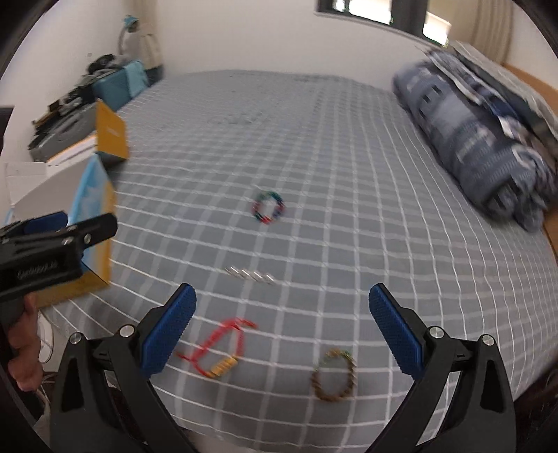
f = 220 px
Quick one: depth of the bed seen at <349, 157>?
It's 512 mm away.

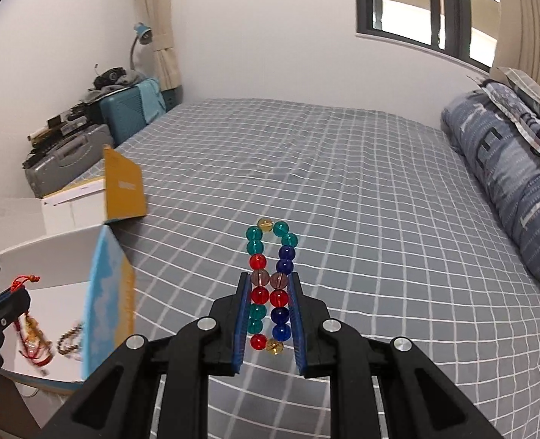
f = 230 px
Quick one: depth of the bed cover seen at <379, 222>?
It's 472 mm away.

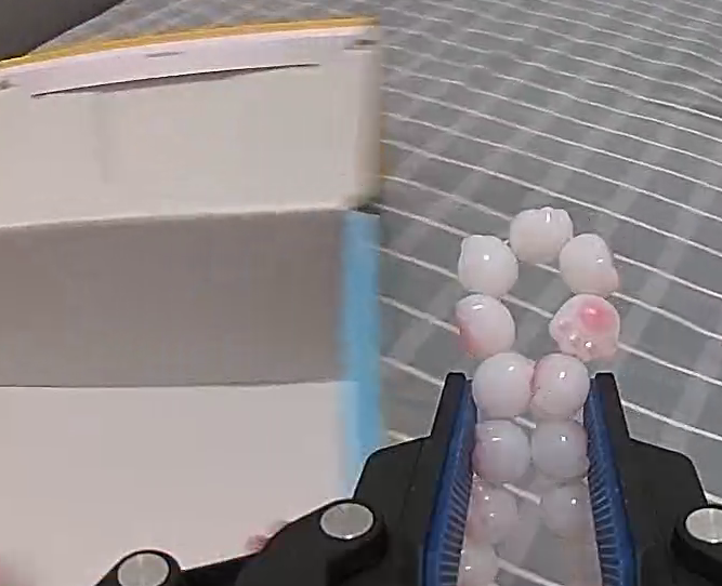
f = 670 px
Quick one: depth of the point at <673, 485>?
It's 79 mm away.

